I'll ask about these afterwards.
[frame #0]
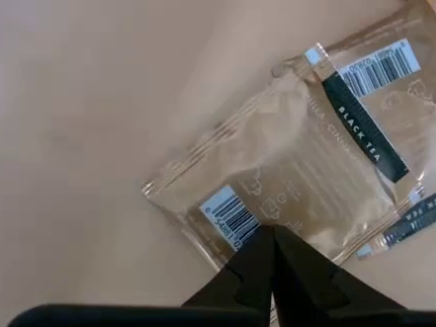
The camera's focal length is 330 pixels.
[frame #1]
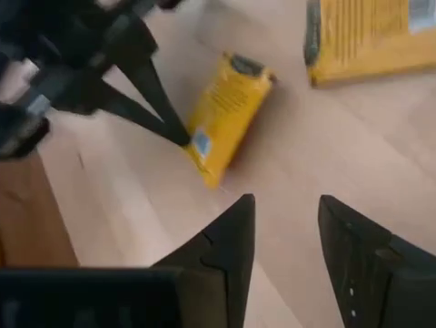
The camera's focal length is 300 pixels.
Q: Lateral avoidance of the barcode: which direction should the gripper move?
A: left
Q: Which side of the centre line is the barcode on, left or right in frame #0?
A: right
